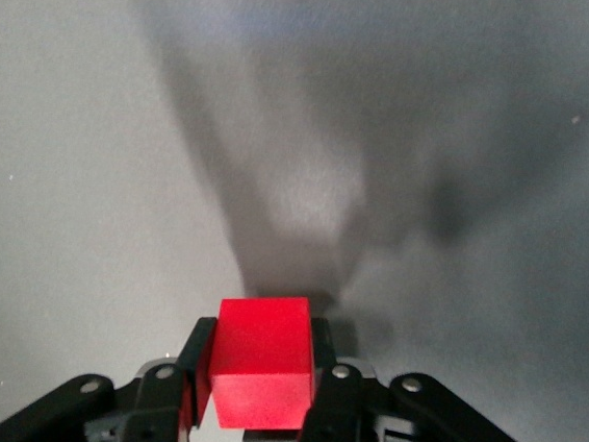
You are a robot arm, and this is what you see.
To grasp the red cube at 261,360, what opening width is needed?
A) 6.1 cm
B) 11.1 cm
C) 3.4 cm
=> C
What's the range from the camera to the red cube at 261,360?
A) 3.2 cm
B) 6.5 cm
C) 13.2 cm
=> C
